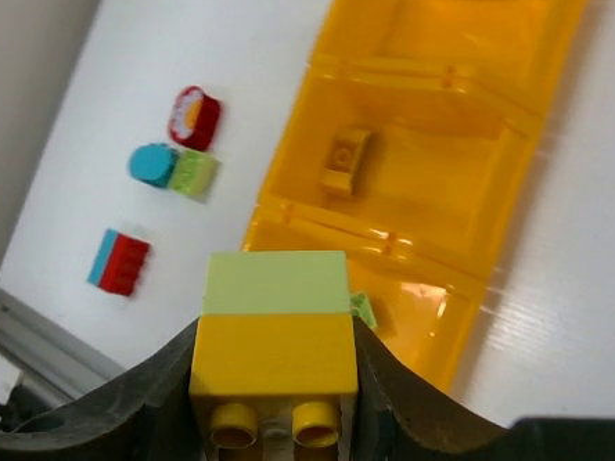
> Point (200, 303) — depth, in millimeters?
539 mm
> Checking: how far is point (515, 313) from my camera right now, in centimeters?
38.7 cm
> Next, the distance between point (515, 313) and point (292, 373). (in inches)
12.8 in
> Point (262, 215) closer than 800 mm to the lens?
yep
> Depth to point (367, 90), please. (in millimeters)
421 mm
